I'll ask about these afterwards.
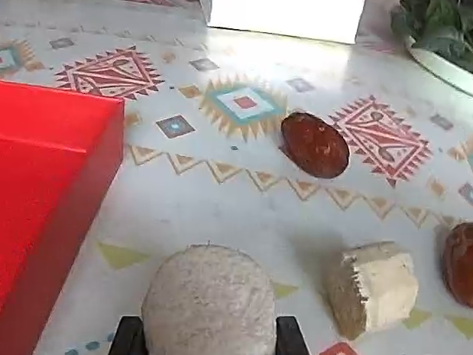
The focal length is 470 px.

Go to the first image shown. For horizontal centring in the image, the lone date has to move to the left.
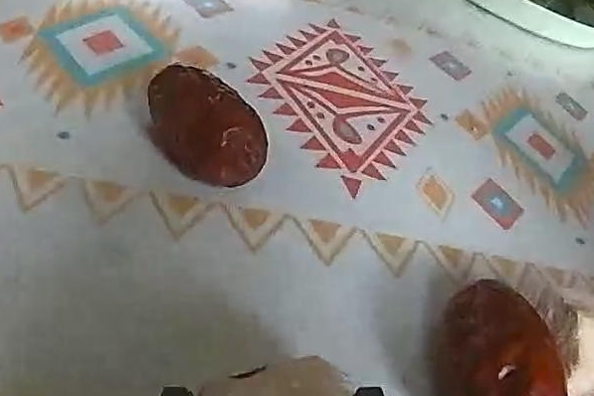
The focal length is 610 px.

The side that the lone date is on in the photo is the left.
